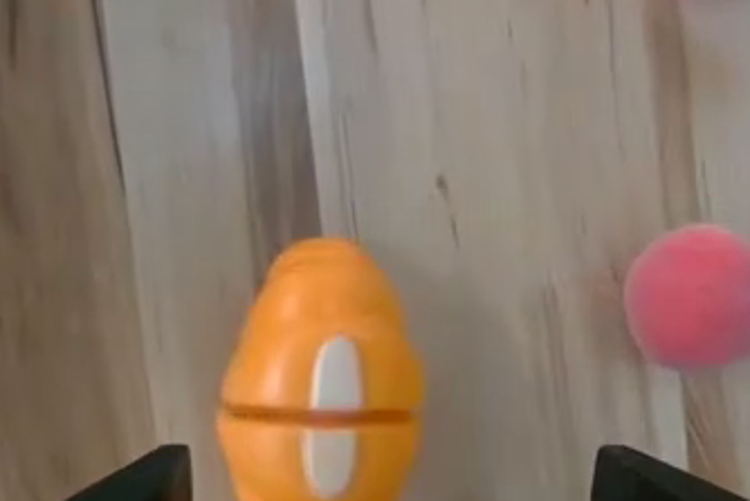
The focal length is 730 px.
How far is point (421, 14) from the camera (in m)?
0.17
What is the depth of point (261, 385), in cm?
14.1
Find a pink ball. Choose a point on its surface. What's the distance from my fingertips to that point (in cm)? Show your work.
Where the fingertips would meet: at (409, 484), depth ≈ 11.0 cm
Pink ball: at (703, 302), depth ≈ 16.1 cm
Ahead = object depth - fingertip depth = 16.1 - 11.0 = 5.1 cm
Right of the fingertips ≈ 7.0 cm
Down from the fingertips ≈ -3.1 cm
Distance = sqrt(ahead^2 + right^2 + down^2) = sqrt(5.1^2 + 7.0^2 + (-3.1)^2) = 9.2 cm
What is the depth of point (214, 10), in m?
0.17
